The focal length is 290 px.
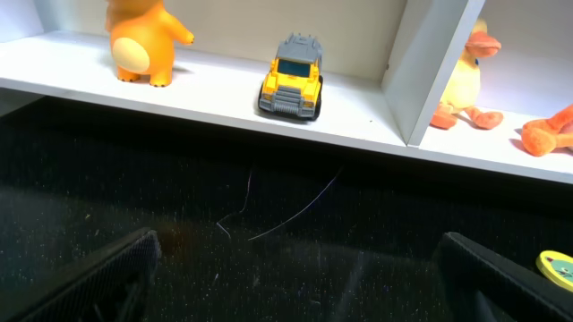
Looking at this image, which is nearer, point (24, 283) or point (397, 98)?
point (24, 283)

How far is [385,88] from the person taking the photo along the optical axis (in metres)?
0.396

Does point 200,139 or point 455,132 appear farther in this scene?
point 200,139

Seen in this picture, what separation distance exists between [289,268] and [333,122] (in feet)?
0.518

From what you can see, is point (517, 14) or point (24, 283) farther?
point (517, 14)

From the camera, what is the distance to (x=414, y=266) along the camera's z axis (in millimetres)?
288

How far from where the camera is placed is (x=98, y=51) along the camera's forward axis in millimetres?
404

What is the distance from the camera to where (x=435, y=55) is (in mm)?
269

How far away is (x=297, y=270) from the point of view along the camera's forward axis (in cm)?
26.7

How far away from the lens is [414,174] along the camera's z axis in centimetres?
42.5

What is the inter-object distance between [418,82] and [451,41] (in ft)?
0.182

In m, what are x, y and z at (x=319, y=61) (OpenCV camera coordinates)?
(0.041, -0.105, 0.301)

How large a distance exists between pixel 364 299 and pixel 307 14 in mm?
365

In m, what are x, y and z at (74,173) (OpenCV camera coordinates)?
(-0.242, 0.014, 0.339)

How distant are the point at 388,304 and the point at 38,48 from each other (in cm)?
52.2

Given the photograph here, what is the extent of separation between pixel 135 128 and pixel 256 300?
0.327 metres

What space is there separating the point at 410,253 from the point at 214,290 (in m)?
0.200

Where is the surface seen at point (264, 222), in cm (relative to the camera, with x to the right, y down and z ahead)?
(-1.7, 6.5, 31.2)

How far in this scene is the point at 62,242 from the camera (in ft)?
0.854

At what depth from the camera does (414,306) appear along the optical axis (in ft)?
0.823

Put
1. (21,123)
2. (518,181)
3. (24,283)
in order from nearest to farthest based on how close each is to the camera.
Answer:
(24,283) → (21,123) → (518,181)

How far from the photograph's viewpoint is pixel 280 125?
29.7 centimetres

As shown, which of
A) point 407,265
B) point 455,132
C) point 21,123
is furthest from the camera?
point 21,123
